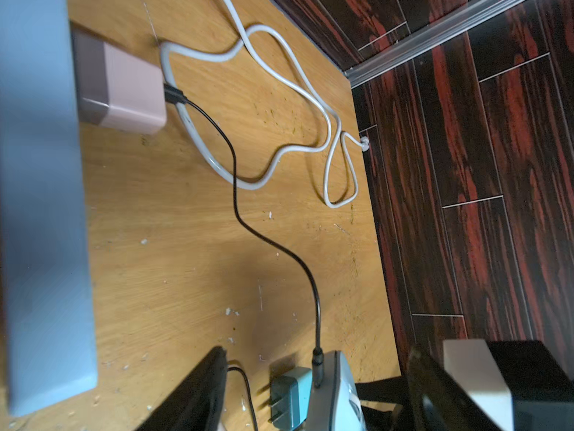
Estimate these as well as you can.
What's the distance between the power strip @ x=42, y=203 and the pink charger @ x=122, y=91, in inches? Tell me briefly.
Approximately 2.8 in.
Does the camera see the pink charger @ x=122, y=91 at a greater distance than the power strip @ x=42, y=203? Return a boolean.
True
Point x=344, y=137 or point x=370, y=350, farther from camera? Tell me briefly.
Point x=344, y=137 is the more distant one.
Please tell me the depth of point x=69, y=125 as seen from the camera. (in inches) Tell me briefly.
Roughly 5.3 in from the viewpoint.
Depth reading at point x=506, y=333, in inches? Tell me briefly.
That's 17.9 in.
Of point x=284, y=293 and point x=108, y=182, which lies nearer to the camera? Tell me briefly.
The closer one is point x=108, y=182.
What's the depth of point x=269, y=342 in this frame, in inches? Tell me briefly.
The camera is 10.6 in from point x=269, y=342.
